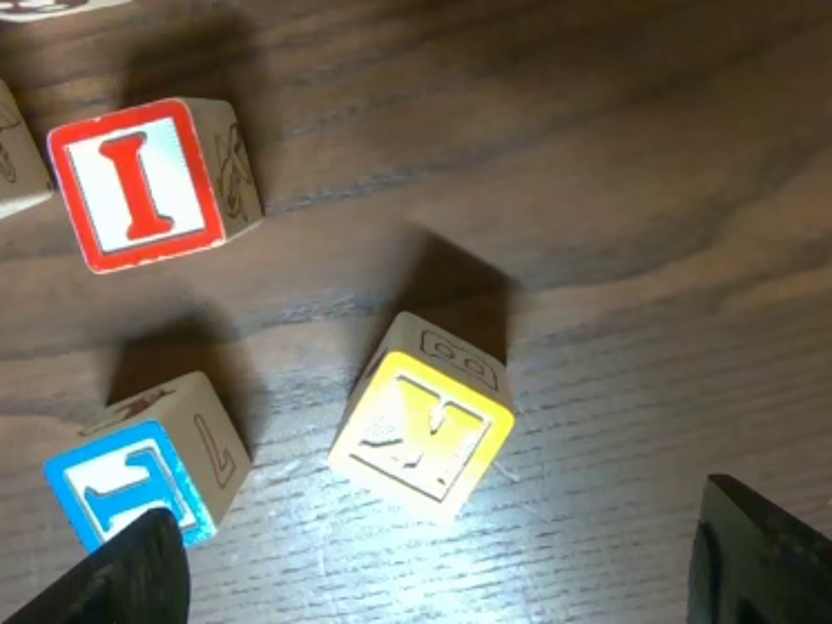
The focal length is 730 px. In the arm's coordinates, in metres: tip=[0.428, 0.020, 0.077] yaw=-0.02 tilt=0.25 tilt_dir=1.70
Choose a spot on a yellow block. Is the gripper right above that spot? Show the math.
Yellow block: pixel (429, 429)
Going straight down, the gripper lands at: (430, 408)
Error right in the image ≈ -0.001 m
Error up in the image ≈ -0.004 m
Image right, in the arm's axes = (cos(yaw), sin(yaw)) = (cos(-0.02), sin(-0.02)) = (1.000, -0.020)
Image up, in the arm's axes = (-sin(yaw), cos(yaw)) = (0.020, 1.000)
Move = error right × image right + error up × image up = -0.001 × (1.000, -0.020) + (-0.004) × (0.020, 1.000) = (-0.001, -0.004) m
New position = tip + move = (0.428, 0.020) + (-0.001, -0.004) = (0.427, 0.016) m
Length of the move = √((-0.001)² + (-0.004)²) = 0.004 m
Lined up (within 0.02 m)? 0.004 < 0.02, so yes
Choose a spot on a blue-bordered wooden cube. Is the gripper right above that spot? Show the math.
Blue-bordered wooden cube: pixel (161, 457)
Going straight down, the gripper lands at: (430, 408)
Error right in the image ≈ -0.058 m
Error up in the image ≈ -0.013 m
Image right, in the arm's axes = (cos(yaw), sin(yaw)) = (cos(-0.02), sin(-0.02)) = (1.000, -0.020)
Image up, in the arm's axes = (-sin(yaw), cos(yaw)) = (0.020, 1.000)
Move = error right × image right + error up × image up = -0.058 × (1.000, -0.020) + (-0.013) × (0.020, 1.000) = (-0.058, -0.012) m
New position = tip + move = (0.428, 0.020) + (-0.058, -0.012) = (0.370, 0.008) m
Length of the move = √((-0.058)² + (-0.012)²) = 0.059 m
Lined up (within 0.02 m)? 0.059 ≥ 0.02, so no
